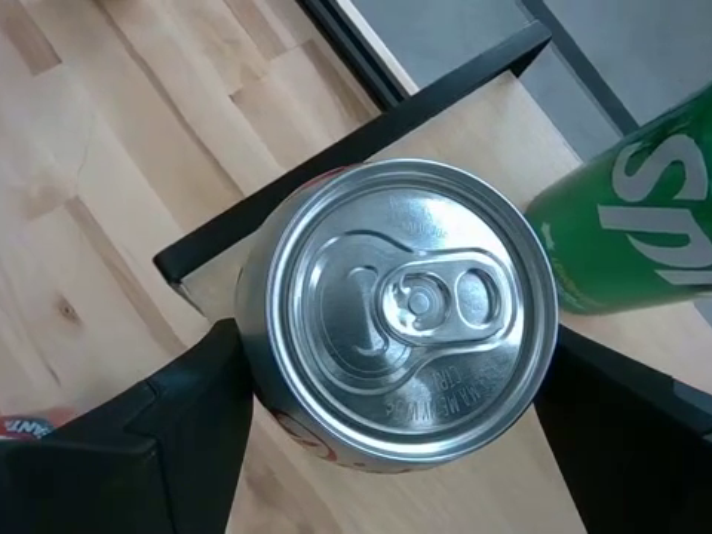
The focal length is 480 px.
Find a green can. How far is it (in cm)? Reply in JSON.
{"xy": [693, 215], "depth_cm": 13.4}
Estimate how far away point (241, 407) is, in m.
0.088
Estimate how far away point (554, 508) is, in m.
0.207
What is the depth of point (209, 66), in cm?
38.0
